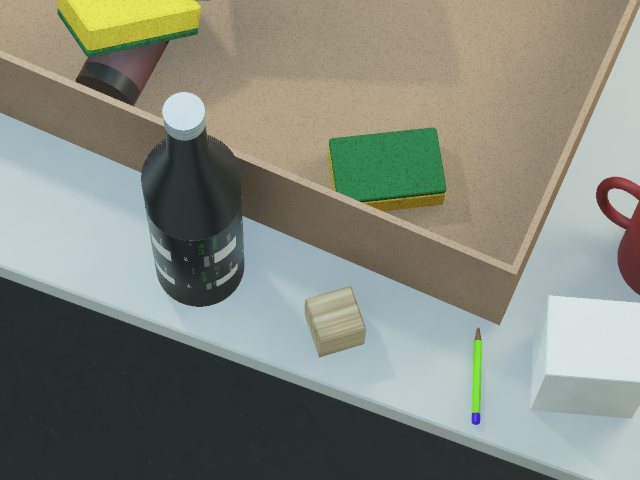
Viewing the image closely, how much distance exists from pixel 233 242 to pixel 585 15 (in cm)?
42.3

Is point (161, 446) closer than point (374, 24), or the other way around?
point (374, 24)

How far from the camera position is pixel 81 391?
2317 millimetres

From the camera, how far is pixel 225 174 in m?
1.408

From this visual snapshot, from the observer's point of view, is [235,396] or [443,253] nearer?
[443,253]

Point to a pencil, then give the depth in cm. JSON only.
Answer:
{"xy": [476, 378], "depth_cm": 156.3}

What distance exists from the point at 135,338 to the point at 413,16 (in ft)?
2.599

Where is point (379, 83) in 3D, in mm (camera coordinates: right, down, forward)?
(53, -139, 1669)

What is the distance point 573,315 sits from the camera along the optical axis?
58.68 inches

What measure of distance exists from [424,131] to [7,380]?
2.925 feet

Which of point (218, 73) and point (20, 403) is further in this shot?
point (20, 403)

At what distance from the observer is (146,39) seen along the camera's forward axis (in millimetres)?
1587

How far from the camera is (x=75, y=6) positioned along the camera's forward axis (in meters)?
1.567

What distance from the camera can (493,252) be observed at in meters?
1.610

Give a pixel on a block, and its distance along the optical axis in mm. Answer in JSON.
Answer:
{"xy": [335, 321], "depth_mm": 1544}

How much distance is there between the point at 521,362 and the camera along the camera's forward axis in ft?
5.173

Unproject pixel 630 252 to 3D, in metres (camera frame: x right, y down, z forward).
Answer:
(0.259, 0.010, 1.564)

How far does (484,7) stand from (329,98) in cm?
16.9

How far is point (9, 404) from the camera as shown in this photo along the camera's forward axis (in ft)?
7.575
